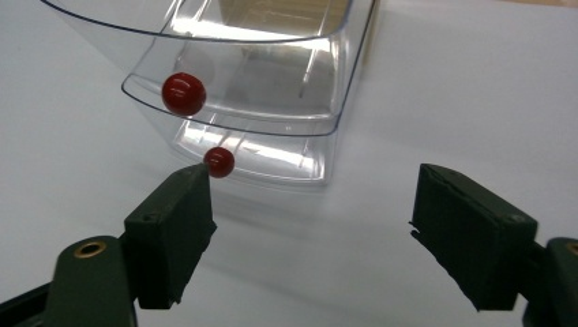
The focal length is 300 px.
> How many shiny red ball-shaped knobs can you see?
I can see two shiny red ball-shaped knobs.
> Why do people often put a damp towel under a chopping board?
It stops the board from sliding around while they cut.
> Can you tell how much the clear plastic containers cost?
No, I can't tell what they cost, as nothing in view shows a price.
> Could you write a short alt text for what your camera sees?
Dark gripper jaws open in front of clear plastic containers with red knobs on a pale surface.
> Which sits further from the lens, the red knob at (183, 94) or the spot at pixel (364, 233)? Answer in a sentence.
That's the spot at pixel (364, 233).
